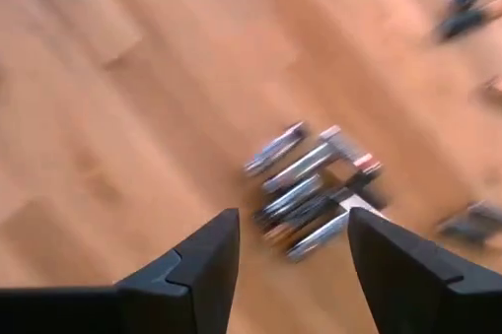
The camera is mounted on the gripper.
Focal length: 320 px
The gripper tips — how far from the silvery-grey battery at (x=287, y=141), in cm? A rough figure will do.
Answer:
14 cm
